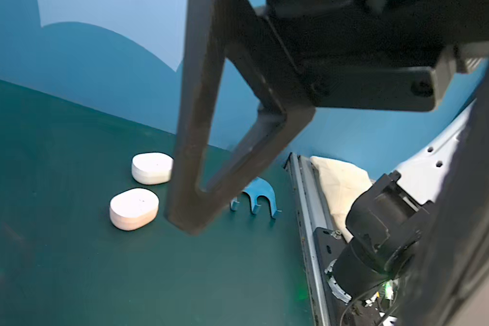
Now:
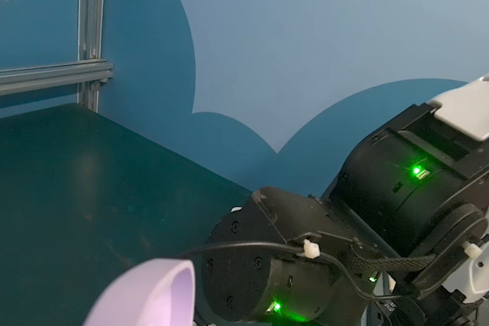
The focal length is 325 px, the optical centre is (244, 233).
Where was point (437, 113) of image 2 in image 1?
moved
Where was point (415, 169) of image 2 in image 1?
moved
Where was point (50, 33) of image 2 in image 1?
out of view
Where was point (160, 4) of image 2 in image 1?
out of view
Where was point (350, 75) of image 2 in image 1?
out of view
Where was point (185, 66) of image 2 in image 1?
out of view
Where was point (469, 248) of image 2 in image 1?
moved
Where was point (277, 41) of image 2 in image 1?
out of view
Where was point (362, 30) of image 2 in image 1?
out of view
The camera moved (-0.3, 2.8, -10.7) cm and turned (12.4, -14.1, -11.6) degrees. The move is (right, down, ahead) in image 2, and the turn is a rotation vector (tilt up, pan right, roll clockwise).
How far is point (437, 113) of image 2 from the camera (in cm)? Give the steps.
In image 1: it moved, so can't triangulate
Depth by eye ≈ 20.8 cm
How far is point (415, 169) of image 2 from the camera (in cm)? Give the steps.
In image 1: it moved, so can't triangulate
Depth by eye ≈ 19.3 cm
